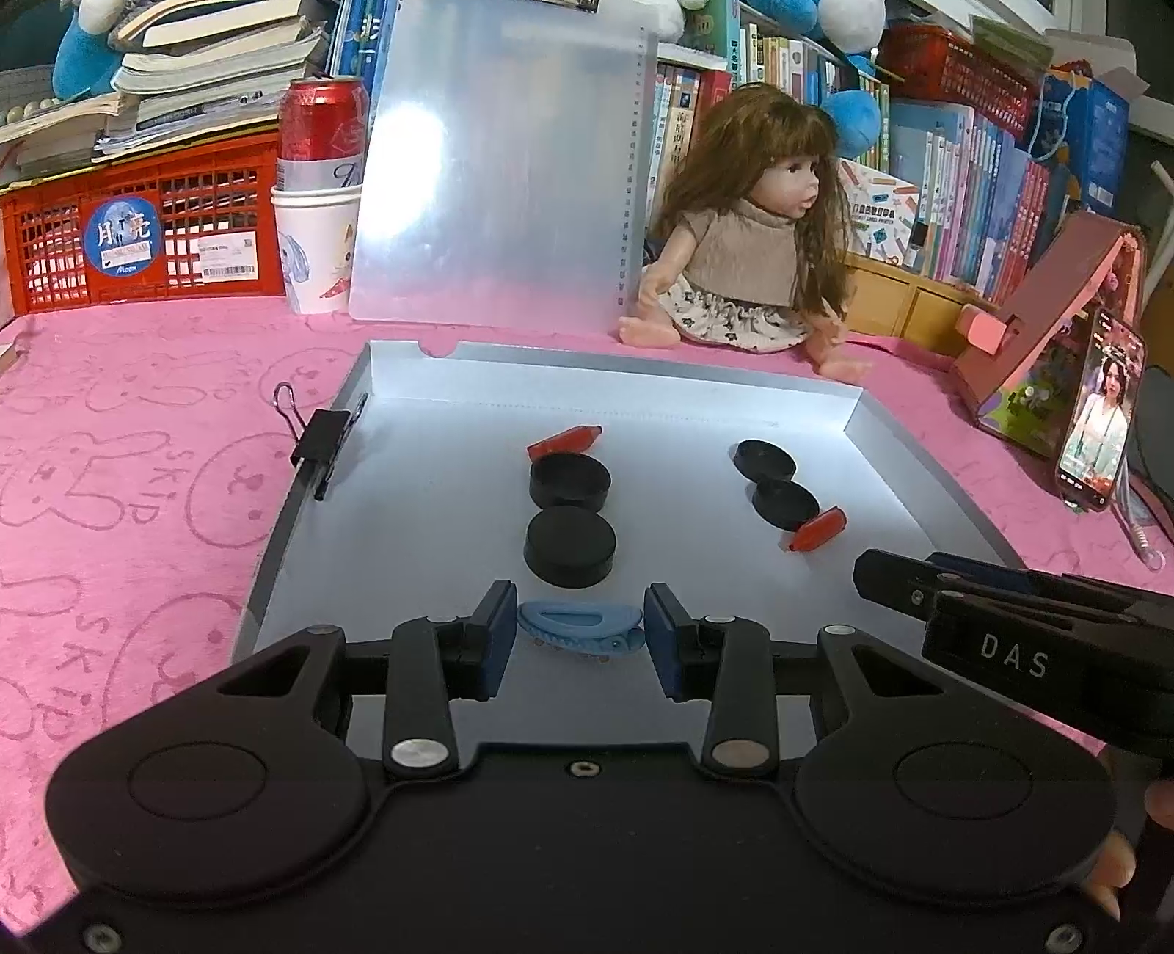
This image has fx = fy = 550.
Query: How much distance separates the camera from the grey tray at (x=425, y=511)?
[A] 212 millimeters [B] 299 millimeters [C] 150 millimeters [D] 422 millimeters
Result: [A] 212 millimeters
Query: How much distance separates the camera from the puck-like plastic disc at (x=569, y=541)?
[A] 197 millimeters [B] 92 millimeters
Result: [A] 197 millimeters
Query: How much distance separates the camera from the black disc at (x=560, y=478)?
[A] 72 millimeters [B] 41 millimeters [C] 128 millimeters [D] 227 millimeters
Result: [D] 227 millimeters
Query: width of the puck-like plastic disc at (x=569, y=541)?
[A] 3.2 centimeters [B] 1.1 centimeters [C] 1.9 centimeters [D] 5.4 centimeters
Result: [A] 3.2 centimeters
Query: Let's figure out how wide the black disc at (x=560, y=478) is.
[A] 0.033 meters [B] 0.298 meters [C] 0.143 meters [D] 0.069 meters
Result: [A] 0.033 meters
